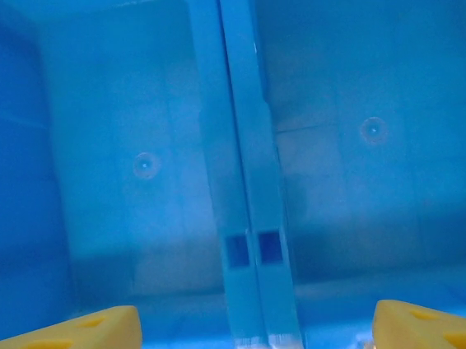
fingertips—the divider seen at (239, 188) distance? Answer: roughly 4 centimetres
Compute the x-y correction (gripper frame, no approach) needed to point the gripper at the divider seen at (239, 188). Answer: left: 1 centimetre / up: 3 centimetres
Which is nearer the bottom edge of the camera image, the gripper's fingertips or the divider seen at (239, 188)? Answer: the gripper's fingertips
